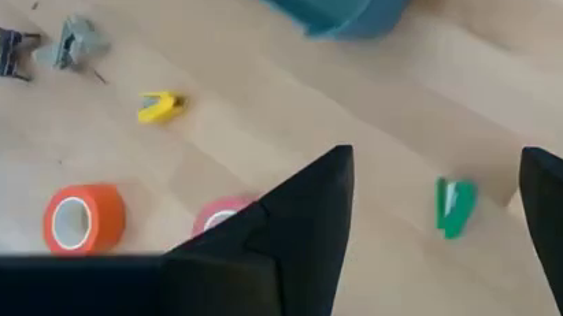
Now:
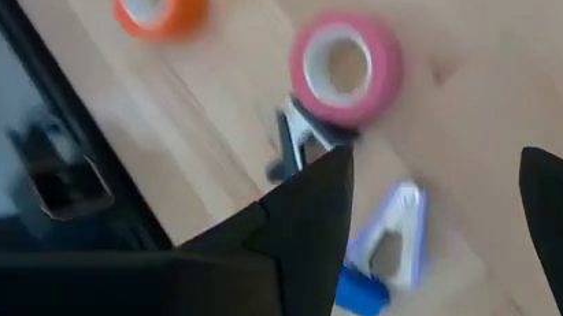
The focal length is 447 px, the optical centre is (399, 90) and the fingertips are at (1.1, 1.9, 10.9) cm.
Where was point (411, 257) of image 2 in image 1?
out of view
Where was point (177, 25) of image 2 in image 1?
[98, 240]
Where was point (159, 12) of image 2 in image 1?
[85, 236]
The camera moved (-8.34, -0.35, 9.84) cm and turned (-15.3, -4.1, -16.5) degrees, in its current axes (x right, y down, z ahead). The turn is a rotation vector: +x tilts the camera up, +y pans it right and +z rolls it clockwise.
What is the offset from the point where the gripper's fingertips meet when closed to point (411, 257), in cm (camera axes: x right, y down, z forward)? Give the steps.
In image 1: out of view, so can't triangulate
Estimated depth ≈ 25.3 cm
Right of the camera = (x - centre x) × depth / focal length = (411 - 399) × 25.3 / 447 = 0.7 cm
Down from the camera = (y - centre y) × depth / focal length = (257 - 90) × 25.3 / 447 = 9.5 cm
From the fingertips = (right, down, depth) - fingertips = (0.7, 9.5, 25.3) - (1.1, 1.9, 10.9) = (-0.4, 7.6, 14.4) cm
If I closed now, would that point be between the fingertips? no
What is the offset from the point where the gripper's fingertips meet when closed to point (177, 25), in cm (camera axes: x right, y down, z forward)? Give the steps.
In image 1: (98, 240)
Lens distortion: small
With the camera's turn undone = (98, 240) rotated by (15.3, 4.1, 16.5) degrees = (138, 34)
Parallax in x = 138 - 177 = -39 px
Pixels from centre = 138 - 399 = -261 px
Depth = (focal length × move right - pixels from centre × move ahead) / parallax = (447 × (-8.34) - (-261) × 9.84) / (-39) = (-3727.98 - (-2568.24)) / (-39) = -1159.74 / (-39) = 29.7 cm
Right of the camera ≈ -14.9 cm
Down from the camera ≈ -4.4 cm
From the fingertips = (right, down, depth) - fingertips = (-14.9, -4.4, 29.7) - (1.1, 1.9, 10.9) = (-16.0, -6.3, 18.8) cm
If I closed now, would that point be between the fingertips? no
